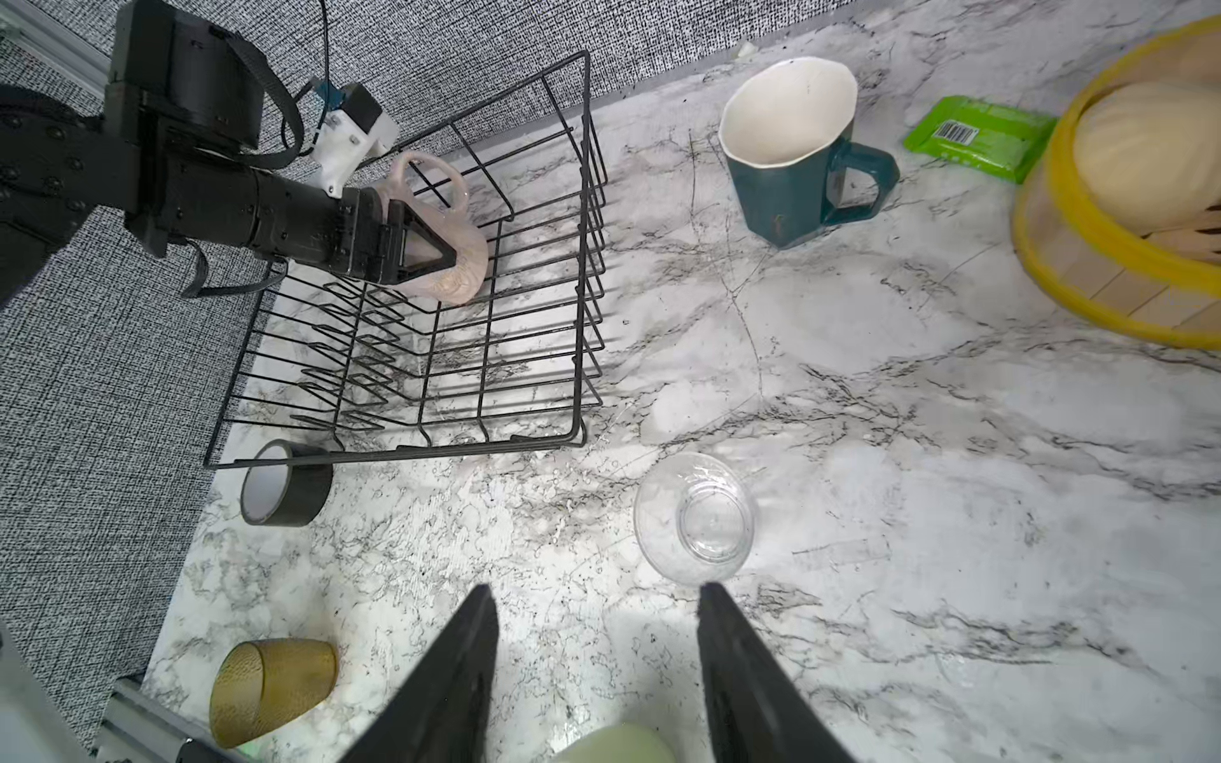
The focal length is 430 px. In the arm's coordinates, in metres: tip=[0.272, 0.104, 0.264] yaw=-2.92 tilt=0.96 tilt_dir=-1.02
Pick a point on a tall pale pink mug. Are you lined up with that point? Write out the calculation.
Tall pale pink mug: at (462, 271)
Where the gripper would land if lowered vertically: (744, 590)
Gap right in the picture ≈ -0.220 m
Gap up in the picture ≈ 0.261 m
Picture right, in the arm's axes = (cos(yaw), sin(yaw)) = (cos(-2.92), sin(-2.92)) = (-0.976, -0.220)
Picture up, in the arm's axes = (-sin(yaw), cos(yaw)) = (0.220, -0.976)
Move = gap right × picture right + gap up × picture up = -0.220 × (-0.976, -0.220) + 0.261 × (0.220, -0.976) = (0.272, -0.206) m
Goal = tip + move = (0.272, 0.104) + (0.272, -0.206) = (0.544, -0.102) m
Distance to move = √(0.272² + (-0.206)²) = 0.341 m
Lined up (within 0.02 m)? 0.341 ≥ 0.02, so no
